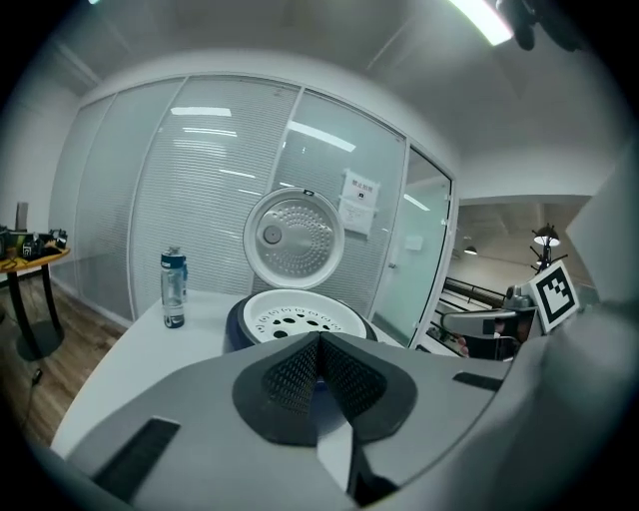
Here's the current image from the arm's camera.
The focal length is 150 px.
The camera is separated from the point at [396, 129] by four feet.
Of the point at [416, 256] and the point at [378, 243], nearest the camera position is the point at [378, 243].
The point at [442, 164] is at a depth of five feet.
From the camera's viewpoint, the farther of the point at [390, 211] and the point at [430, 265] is the point at [430, 265].
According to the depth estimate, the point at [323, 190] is four feet from the camera.
